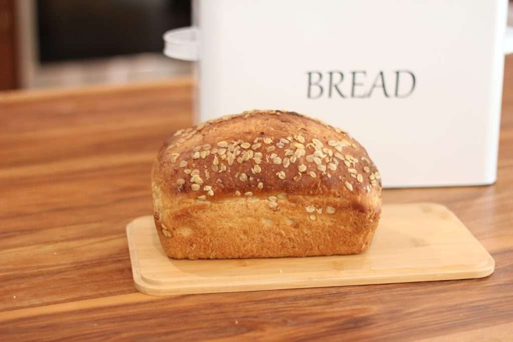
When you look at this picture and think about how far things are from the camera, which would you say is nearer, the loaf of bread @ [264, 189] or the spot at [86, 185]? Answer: The loaf of bread @ [264, 189], by the look of it.
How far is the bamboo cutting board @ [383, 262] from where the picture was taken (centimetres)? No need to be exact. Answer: Roughly 106 cm.
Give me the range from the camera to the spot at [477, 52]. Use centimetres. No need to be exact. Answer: 123 cm from the camera.
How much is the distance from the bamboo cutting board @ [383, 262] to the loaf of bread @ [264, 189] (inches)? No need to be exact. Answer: About 5 in.
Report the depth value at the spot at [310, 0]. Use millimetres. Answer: The camera is 1195 mm from the spot at [310, 0].
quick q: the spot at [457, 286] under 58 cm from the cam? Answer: no
